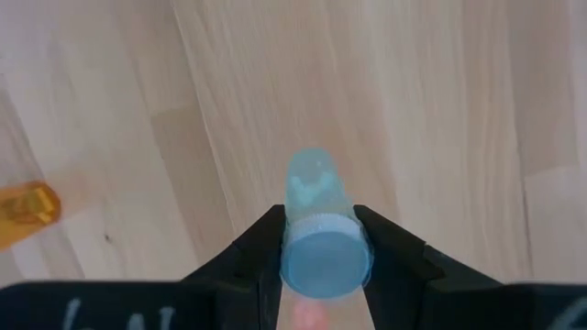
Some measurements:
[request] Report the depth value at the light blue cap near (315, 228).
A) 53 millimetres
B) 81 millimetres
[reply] B)
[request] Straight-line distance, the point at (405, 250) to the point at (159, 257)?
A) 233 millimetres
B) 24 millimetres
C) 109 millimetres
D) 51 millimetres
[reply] A)
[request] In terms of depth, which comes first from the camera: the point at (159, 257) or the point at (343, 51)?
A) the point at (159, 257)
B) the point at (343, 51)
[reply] B)
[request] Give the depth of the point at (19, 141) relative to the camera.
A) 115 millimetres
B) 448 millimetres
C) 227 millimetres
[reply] C)
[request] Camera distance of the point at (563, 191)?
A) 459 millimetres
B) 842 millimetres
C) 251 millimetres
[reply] C)
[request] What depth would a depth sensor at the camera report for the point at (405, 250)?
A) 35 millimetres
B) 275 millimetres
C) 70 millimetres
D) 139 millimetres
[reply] C)
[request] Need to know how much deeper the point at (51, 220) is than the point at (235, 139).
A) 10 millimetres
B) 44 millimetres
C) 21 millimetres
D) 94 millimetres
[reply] B)
